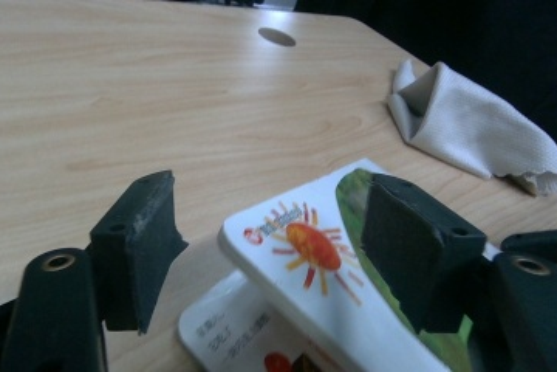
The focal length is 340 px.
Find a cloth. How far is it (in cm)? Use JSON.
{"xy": [457, 121], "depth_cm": 30.3}
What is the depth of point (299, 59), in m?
0.39
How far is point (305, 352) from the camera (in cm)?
14.7
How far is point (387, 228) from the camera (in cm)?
8.9
